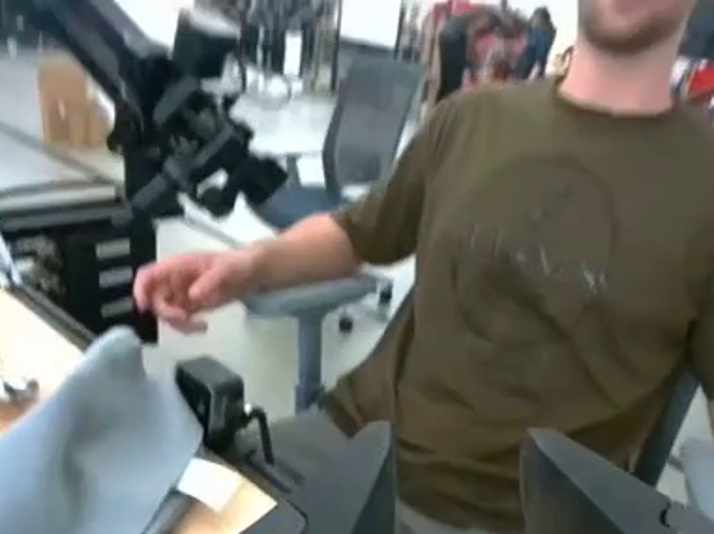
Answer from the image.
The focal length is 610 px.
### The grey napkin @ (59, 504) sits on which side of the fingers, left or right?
Left

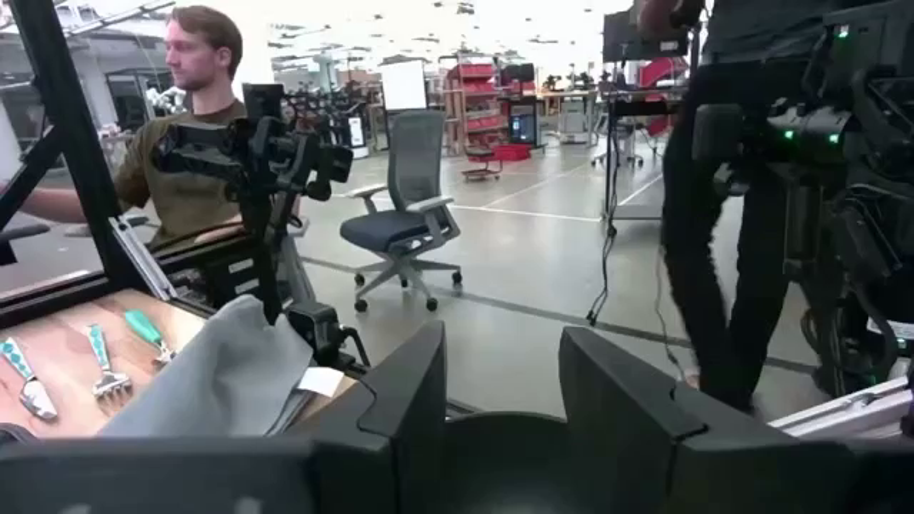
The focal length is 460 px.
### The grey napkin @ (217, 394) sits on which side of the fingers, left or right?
Left

